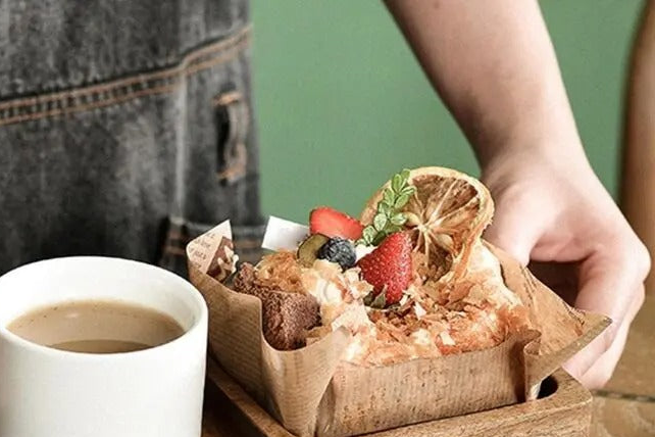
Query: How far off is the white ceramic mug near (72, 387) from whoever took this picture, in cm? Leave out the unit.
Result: 72
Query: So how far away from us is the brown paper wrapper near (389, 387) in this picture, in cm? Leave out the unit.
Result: 77
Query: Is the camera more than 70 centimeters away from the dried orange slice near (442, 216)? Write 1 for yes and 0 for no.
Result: 1
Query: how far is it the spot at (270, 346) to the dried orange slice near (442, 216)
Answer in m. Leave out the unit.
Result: 0.11
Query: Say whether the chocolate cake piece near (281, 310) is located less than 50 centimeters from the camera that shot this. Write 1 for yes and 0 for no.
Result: 0
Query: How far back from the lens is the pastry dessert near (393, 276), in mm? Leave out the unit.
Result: 796
